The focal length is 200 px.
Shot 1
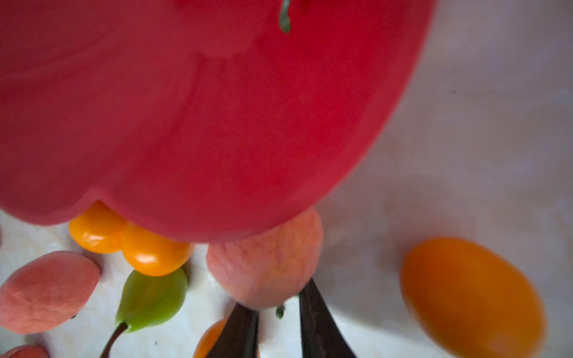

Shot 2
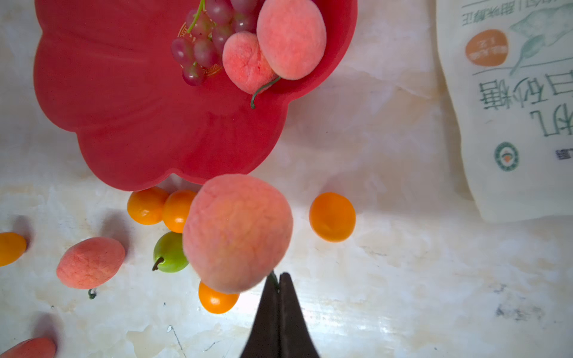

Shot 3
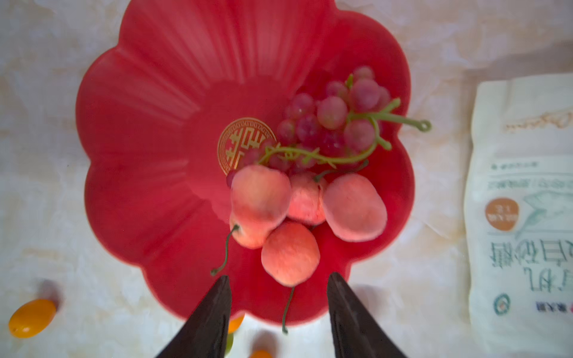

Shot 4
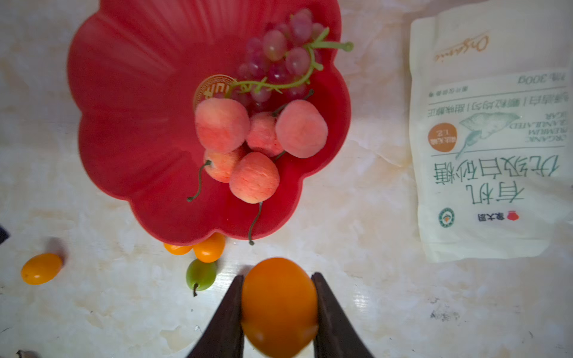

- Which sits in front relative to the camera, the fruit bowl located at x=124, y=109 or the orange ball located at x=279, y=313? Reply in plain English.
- Should be the orange ball.
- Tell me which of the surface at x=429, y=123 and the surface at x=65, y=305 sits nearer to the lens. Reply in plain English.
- The surface at x=429, y=123 is in front.
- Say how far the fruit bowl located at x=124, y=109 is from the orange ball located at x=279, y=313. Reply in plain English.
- I get 232 millimeters.
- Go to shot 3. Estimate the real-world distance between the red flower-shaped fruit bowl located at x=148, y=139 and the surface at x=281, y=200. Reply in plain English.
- They're about 139 millimeters apart.
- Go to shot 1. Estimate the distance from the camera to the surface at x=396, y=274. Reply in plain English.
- About 84 millimeters from the camera.
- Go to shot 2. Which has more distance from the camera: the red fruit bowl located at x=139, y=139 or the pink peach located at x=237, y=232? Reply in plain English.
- The red fruit bowl is the farther one.
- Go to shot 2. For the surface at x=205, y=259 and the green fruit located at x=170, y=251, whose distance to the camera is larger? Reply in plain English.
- Looks like the green fruit located at x=170, y=251.
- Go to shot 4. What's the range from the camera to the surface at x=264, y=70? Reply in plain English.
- Somewhere near 156 millimeters.
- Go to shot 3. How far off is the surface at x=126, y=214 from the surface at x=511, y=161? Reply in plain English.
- The distance is about 315 millimeters.
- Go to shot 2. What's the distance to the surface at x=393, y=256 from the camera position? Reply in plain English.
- 150 millimeters.
